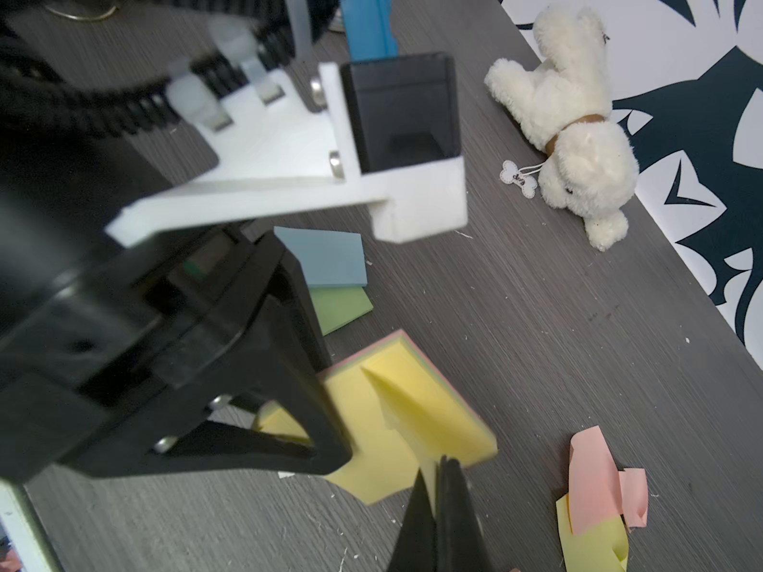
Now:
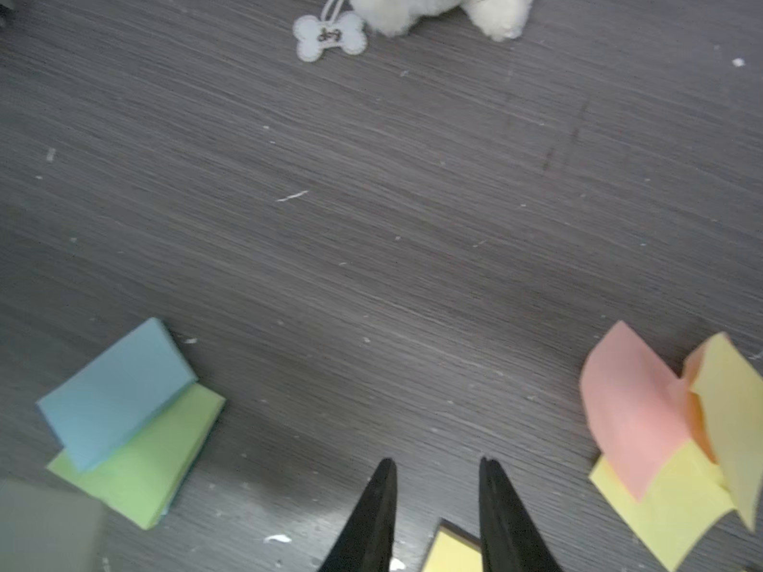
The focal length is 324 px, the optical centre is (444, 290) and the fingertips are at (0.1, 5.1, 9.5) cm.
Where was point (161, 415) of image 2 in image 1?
[332, 291]
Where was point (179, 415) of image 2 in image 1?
[340, 299]
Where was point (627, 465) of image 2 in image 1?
[577, 509]
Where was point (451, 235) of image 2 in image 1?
[533, 317]
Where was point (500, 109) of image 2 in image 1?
[580, 276]
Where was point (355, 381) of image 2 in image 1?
[449, 355]
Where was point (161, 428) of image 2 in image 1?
[326, 298]
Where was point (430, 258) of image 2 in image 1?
[517, 320]
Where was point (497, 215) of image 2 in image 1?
[559, 325]
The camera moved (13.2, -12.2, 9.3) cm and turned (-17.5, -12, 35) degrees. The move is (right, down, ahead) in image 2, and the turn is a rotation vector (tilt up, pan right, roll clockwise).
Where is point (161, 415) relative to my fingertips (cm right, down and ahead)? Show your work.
Same point in image 1: (332, 291)
Lens distortion: small
Corrected for the turn = (332, 291) rotated by (17.5, 12, -35) degrees = (390, 241)
Disparity in x = 390 − 161 = 229 px
Pixels from centre = 390 − 444 = -54 px
Depth = (focal length × move right − pixels from centre × move ahead) ÷ disparity = (324 × 13.2 − (-54) × 9.3) ÷ 229 = (4276.8 − (-502.2)) ÷ 229 = 4779 ÷ 229 = 20.9 cm
Right of the camera ≈ -18.3 cm
Down from the camera ≈ 7.5 cm
From the fingertips = (right, down, depth) − fingertips = (-18.3, 7.5, 20.9) − (0.1, 5.1, 9.5) = (-18.4, 2.4, 11.4) cm
Between the fingers? no
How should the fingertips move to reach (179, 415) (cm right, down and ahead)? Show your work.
Same point in image 1: (340, 299)
Lens distortion: small
Corrected for the turn = (340, 299) rotated by (17.5, 12, -35) degrees = (401, 243)
Disparity in x = 401 − 179 = 222 px
Pixels from centre = 401 − 444 = -43 px
Depth = (focal length × move right − pixels from centre × move ahead) ÷ disparity = (324 × 13.2 − (-43) × 9.3) ÷ 222 = (4276.8 − (-399.9)) ÷ 222 = 4676.7 ÷ 222 = 21.1 cm
Right of the camera ≈ -17.3 cm
Down from the camera ≈ 7.6 cm
From the fingertips = (right, down, depth) − fingertips = (-17.3, 7.6, 21.1) − (0.1, 5.1, 9.5) = (-17.4, 2.5, 11.6) cm
Between the fingers? no
